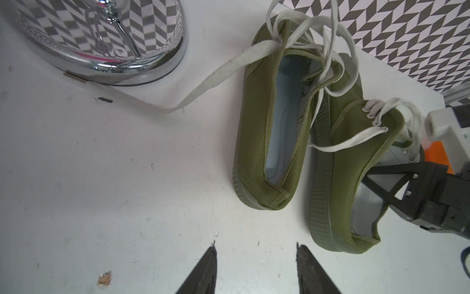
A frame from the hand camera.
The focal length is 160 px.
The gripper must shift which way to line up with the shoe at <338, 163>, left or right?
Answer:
right
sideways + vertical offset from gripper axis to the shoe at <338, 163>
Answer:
12.7 centimeters right; 2.3 centimeters down
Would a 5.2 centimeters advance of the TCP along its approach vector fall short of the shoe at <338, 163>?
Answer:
yes
